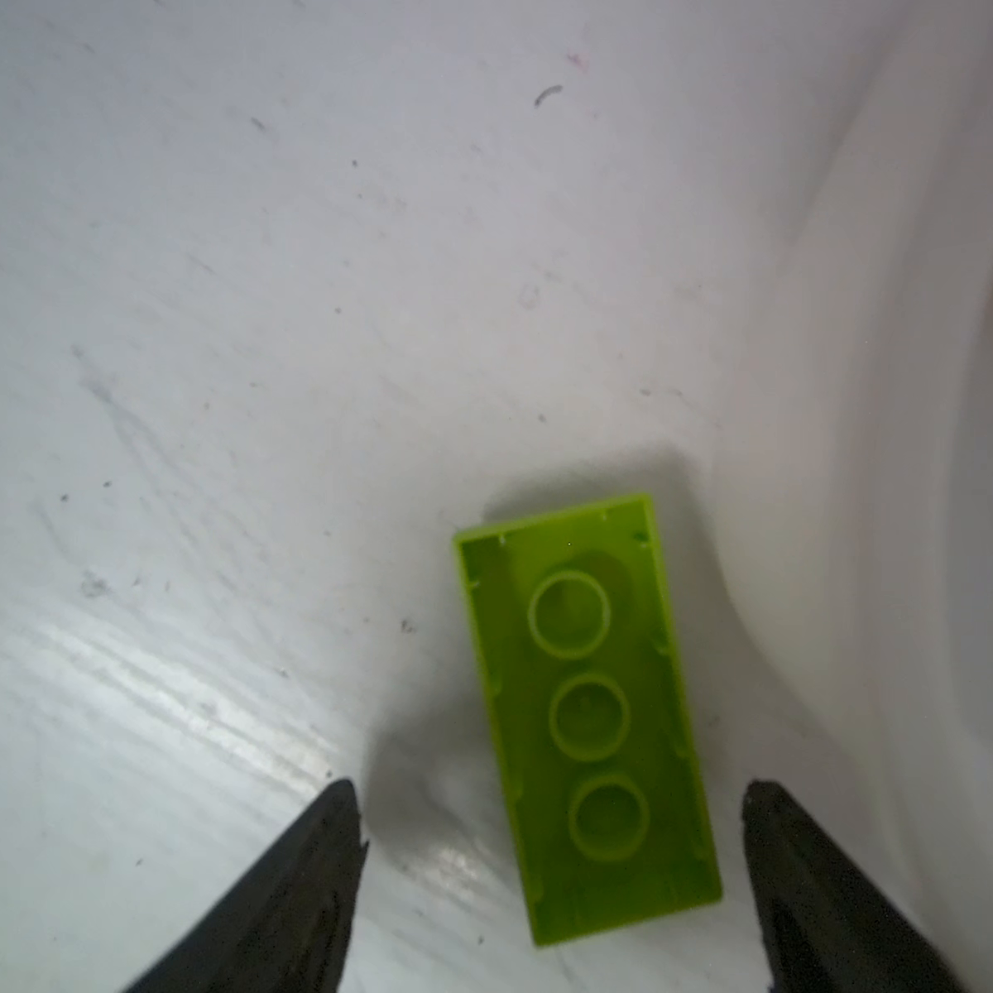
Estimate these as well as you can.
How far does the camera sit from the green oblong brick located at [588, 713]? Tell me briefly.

Estimated at 3.6 inches.

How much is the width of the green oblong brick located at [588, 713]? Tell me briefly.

1.2 inches wide.

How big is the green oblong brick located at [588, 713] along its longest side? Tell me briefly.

Roughly 2.5 inches.

